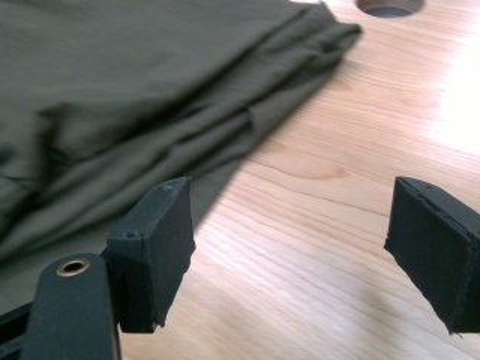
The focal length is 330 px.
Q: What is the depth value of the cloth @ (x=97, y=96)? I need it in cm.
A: 16 centimeters.
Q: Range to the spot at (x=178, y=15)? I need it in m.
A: 0.24 meters.
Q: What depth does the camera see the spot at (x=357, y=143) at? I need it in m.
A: 0.16 meters.
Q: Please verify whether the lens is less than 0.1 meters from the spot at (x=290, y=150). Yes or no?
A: No.
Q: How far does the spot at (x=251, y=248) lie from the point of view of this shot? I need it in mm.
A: 140 millimeters.
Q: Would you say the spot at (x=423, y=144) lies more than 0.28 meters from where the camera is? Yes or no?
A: No.
